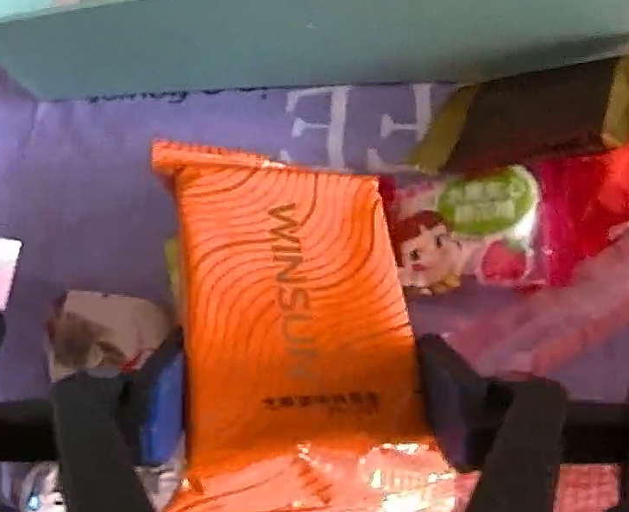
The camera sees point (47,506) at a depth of 0.19 metres.
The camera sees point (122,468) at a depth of 0.07 metres.
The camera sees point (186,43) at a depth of 0.21 metres.
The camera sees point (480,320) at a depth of 0.18 metres.
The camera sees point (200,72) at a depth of 0.23 metres.
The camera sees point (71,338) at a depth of 0.21 metres.
